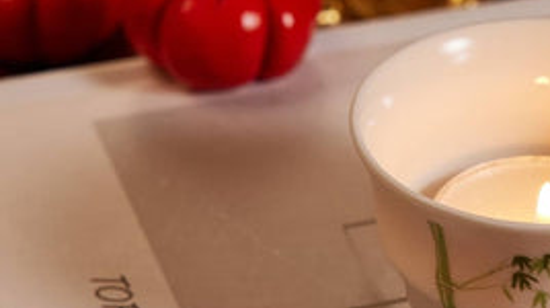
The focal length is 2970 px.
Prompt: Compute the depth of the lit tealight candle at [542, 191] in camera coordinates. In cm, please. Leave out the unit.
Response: 54.5

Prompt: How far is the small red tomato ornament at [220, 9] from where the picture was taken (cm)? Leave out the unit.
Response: 59.8

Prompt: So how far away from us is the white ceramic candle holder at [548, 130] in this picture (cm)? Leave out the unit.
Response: 56.7

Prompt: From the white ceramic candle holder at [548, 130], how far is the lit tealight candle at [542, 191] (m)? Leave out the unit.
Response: 0.025

